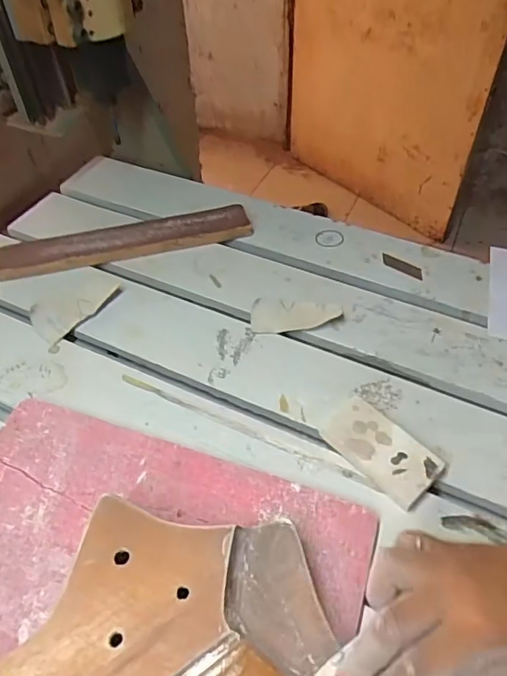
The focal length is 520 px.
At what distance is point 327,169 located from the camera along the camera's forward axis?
6.535 feet

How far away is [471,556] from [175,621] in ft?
0.624

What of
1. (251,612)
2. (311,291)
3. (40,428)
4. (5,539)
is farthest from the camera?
(311,291)

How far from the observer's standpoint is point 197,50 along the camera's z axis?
2043 millimetres

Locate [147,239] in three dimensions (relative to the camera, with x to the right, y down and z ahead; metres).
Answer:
(-0.128, -0.119, 0.623)

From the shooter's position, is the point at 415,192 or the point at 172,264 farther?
the point at 415,192

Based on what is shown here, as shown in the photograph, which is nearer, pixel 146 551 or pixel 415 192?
pixel 146 551

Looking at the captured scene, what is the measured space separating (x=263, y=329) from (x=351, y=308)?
10.1cm

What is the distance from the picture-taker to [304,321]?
550mm

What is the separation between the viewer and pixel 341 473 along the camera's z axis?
0.445 m

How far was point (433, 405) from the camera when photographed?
490mm

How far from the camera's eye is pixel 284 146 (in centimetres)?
210.9

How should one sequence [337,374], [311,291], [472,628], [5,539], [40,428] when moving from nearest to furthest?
[472,628], [5,539], [40,428], [337,374], [311,291]

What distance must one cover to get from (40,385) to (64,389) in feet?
0.079

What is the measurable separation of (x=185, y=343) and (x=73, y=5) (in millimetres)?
338

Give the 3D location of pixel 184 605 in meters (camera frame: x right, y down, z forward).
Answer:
(-0.044, 0.169, 0.333)

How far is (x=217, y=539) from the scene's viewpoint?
35.9 centimetres

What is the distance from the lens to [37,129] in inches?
23.95

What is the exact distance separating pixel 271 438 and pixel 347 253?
265 millimetres

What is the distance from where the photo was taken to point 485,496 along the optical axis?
1.423ft

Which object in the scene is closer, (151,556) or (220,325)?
(151,556)

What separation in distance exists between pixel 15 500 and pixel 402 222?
173.8 centimetres

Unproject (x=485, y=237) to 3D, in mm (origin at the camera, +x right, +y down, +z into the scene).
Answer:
(839, -363, 1873)
